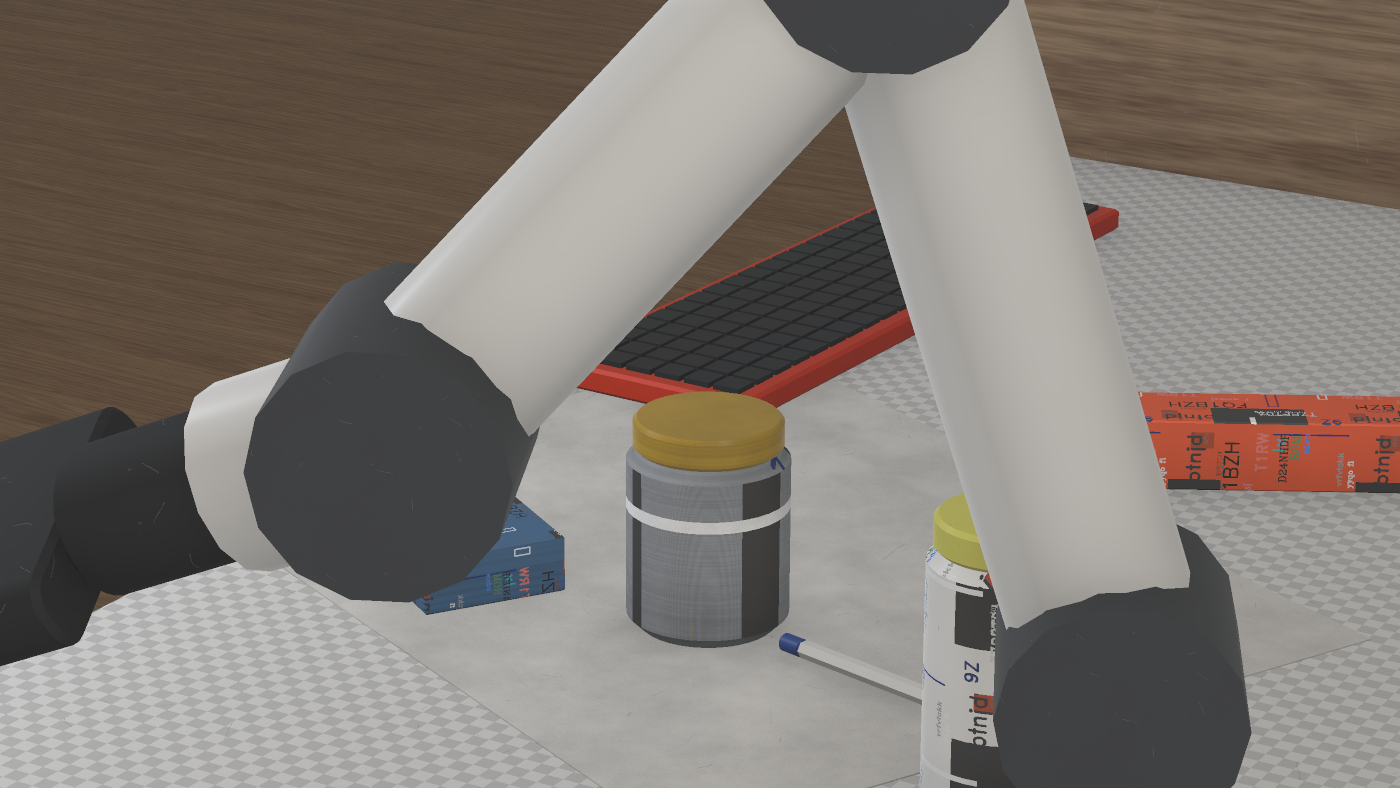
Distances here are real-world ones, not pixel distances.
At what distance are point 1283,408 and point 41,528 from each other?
2.477 feet

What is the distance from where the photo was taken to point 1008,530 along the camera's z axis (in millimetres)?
1345

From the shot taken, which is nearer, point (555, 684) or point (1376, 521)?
point (555, 684)

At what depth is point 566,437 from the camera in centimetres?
194.2

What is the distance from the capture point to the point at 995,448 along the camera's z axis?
1.331 m

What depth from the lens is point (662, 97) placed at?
1.273 metres

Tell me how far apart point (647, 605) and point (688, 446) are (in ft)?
0.273

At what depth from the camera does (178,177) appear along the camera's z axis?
527.1 cm

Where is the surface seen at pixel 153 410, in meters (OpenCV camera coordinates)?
(-0.648, 0.020, 4.347)

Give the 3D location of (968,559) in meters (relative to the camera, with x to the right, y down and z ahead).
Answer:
(0.107, 0.066, 1.465)

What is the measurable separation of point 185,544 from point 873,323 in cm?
80.1

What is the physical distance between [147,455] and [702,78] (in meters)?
0.249

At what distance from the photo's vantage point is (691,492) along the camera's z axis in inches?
64.96

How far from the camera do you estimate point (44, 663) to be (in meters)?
1.663

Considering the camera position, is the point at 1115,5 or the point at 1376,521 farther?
the point at 1115,5

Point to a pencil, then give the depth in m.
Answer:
(851, 667), 1.646 m

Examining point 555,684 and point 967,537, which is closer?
point 967,537

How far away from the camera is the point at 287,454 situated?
4.163 ft
